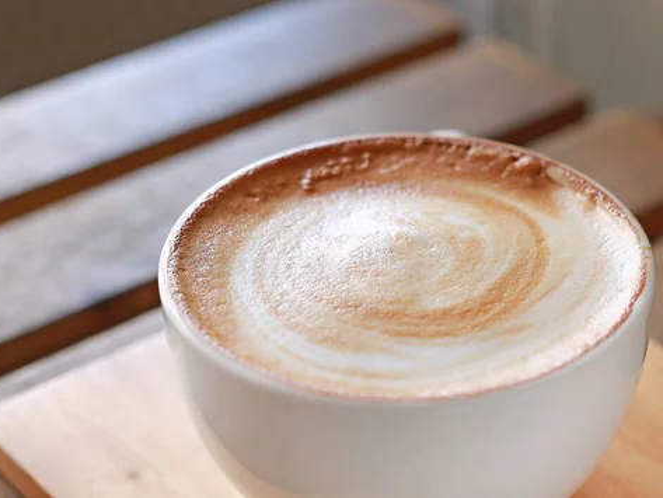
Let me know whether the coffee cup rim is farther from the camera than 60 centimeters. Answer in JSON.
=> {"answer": false}
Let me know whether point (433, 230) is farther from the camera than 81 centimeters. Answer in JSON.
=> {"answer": false}
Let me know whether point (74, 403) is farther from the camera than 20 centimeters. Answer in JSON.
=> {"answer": true}
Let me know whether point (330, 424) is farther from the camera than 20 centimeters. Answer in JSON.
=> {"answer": true}
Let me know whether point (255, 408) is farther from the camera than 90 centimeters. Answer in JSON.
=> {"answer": false}
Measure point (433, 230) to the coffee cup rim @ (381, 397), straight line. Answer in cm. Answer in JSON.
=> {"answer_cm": 6.4}
